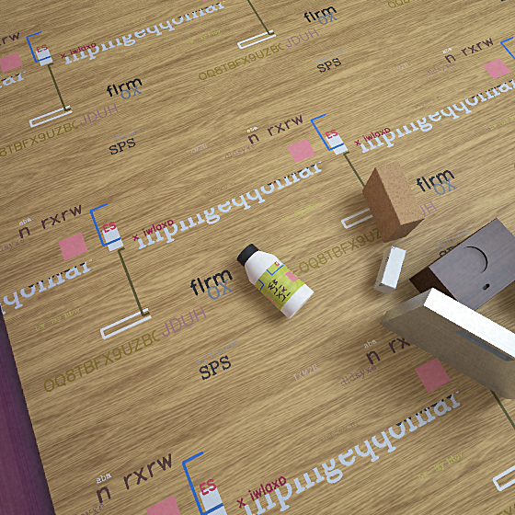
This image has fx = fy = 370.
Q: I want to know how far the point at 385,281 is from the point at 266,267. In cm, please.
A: 15.0 centimetres
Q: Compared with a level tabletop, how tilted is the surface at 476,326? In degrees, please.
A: 0 deg
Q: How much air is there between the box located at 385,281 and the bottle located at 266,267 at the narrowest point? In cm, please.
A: 8.3 centimetres
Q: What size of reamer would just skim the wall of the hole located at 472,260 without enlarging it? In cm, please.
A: 3.5 centimetres
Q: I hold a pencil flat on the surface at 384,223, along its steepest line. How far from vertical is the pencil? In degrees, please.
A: 0 deg
